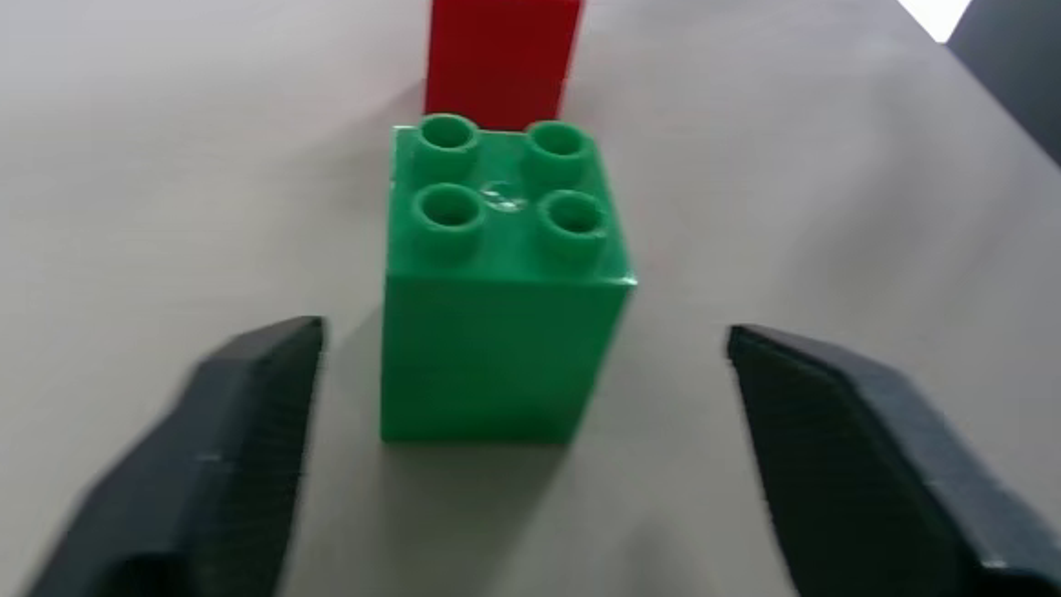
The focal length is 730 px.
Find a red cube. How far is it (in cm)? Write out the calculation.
Position in the image: (504, 19)
Edges: (432, 14), (577, 31)
Size in pixels = √((577 - 432)² + (31 - 14)²) = 146 px
Real size ≈ 3.2 cm
Distance from the camera = focal length · real size / size in pixels = 730 · 3.2 / 146 = 16.0 cm
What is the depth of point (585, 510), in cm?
10.7
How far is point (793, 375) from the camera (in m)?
0.086
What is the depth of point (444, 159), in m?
0.100
